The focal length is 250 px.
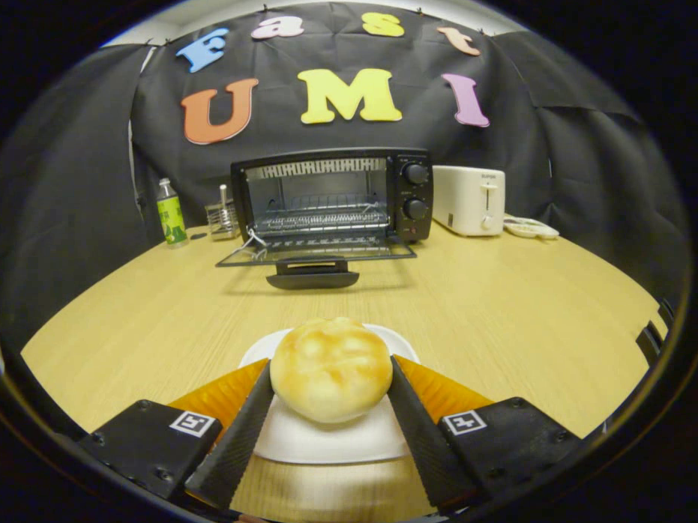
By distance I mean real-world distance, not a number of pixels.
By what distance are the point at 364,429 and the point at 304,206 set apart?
0.572 metres

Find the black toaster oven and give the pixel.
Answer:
(334, 195)

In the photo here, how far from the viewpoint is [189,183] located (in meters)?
0.689

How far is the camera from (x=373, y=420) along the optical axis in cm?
12.2

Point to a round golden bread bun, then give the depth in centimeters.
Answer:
(331, 368), 10.6 centimeters

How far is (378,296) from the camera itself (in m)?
0.285

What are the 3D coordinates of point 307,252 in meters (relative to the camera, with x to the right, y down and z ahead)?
(-0.068, -0.016, 0.392)

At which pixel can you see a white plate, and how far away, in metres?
[326,442], 0.107 metres

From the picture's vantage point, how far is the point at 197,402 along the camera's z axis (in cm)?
7.5

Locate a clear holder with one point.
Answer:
[220, 218]

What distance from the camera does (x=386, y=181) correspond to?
1.252ft

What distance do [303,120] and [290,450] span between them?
89.0 cm

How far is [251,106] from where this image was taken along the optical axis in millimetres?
637

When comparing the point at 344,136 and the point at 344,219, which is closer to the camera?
the point at 344,219

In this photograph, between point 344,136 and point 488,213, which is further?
point 344,136

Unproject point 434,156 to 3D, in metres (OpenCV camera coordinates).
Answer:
(0.298, -0.415, 0.736)

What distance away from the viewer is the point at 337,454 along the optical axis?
9.8cm

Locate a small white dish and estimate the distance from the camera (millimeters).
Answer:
(530,228), 490 millimeters

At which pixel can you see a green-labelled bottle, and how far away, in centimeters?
(171, 212), 47.5 centimeters

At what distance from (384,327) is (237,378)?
144 millimetres

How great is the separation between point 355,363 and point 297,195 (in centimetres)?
56.0

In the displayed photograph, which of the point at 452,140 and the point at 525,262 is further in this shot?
the point at 452,140

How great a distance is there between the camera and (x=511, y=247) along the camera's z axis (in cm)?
41.8
